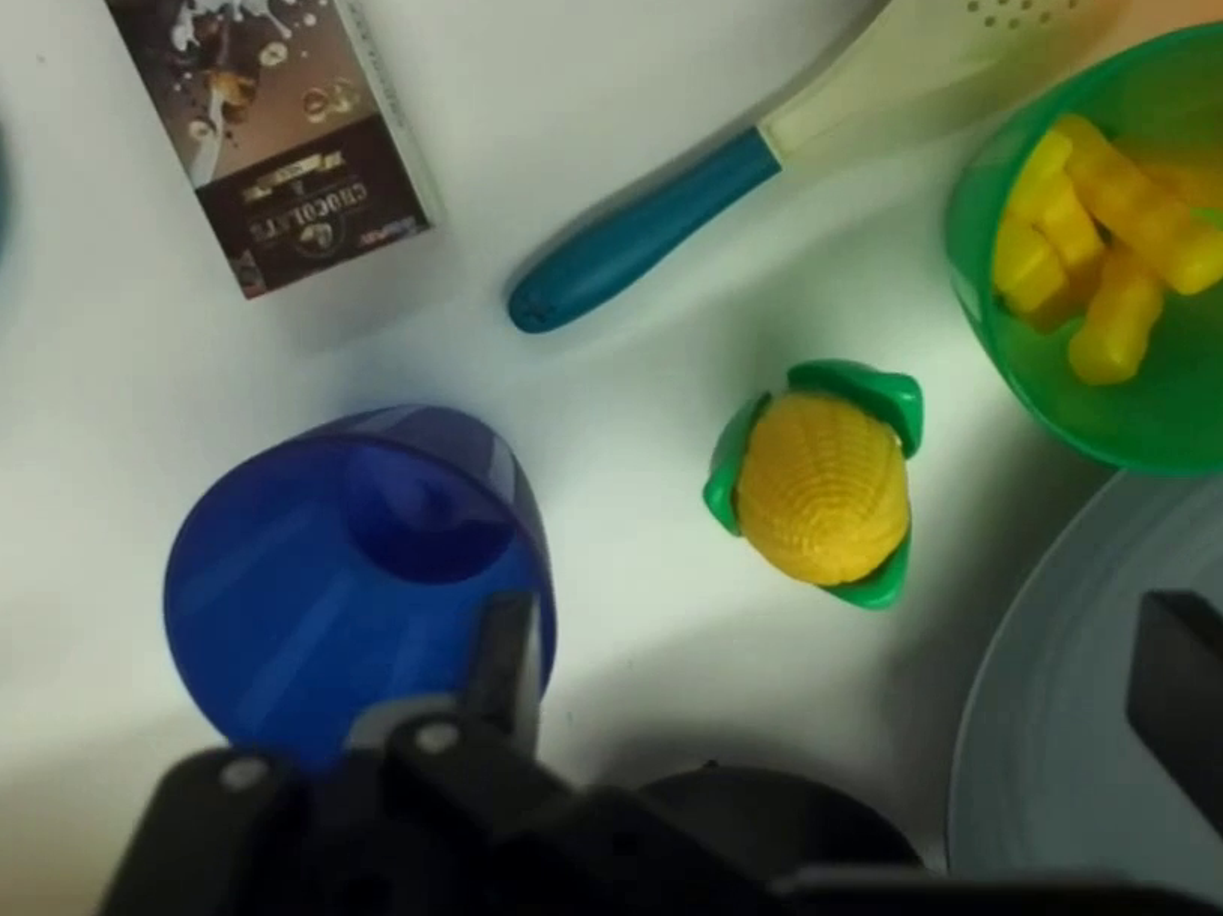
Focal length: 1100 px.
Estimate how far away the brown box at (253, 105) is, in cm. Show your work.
Real span ≈ 4.9 cm
Endpoints: (171, 142), (371, 54)
Span in pixels = √((371 - 171)² + (142 - 54)²) = 219 px
Depth = focal length × real span / span in pixels = 1100 × 4.9 / 219 = 24.6 cm
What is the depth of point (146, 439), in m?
0.288
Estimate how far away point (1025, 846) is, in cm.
30.6
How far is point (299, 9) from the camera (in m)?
0.237
